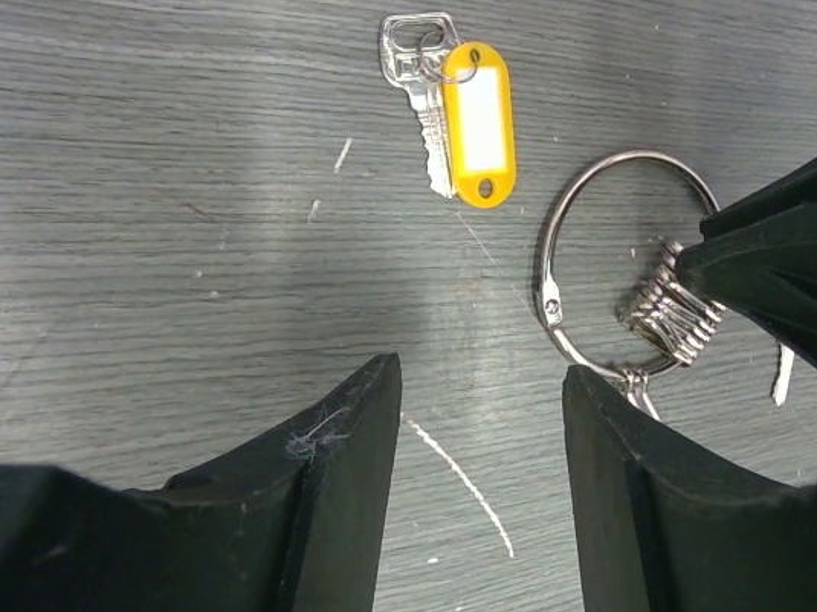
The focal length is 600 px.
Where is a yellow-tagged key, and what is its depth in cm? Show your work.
Location: (477, 96)
Opposite edges: (472, 42), (487, 206)
Size in pixels = √((487 − 472)² + (206 − 42)²) = 165 px
True size ≈ 4.8 cm
Depth = focal length × true size ÷ size in pixels = 600 × 4.8 ÷ 165 = 17.5 cm
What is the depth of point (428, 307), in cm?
18.7
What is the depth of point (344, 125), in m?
0.17
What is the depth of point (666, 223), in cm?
22.1
